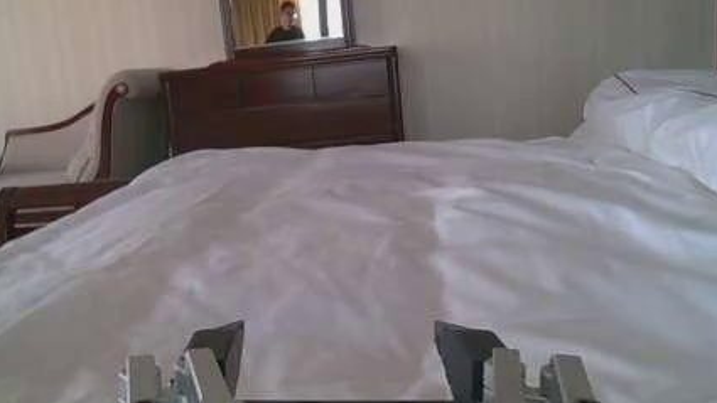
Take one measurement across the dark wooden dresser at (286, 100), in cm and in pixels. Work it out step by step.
Real span ≈ 113.6 cm
Opposite edges: (168, 110), (398, 92)
Span in the image = sqrt((398 - 168)^2 + (110 - 92)^2) = 231 px
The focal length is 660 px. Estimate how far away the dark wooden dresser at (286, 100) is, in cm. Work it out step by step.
Depth = focal length * real span / span in the image = 660 * 113.6 / 231 = 324.6 cm
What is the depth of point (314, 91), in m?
3.154
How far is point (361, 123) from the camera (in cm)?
314.2
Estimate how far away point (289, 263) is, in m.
0.724
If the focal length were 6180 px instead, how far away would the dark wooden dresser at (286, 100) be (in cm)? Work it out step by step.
Depth = focal length * real span / span in the image = 6180 * 113.6 / 231 = 3039.2 cm
